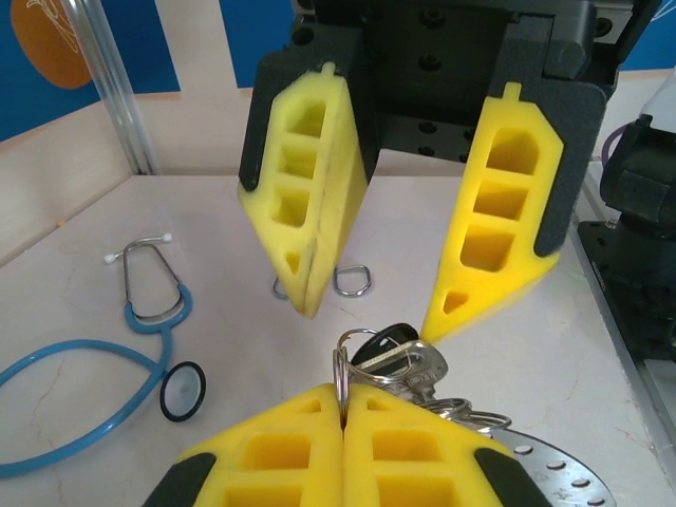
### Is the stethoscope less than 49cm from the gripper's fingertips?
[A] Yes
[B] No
[A]

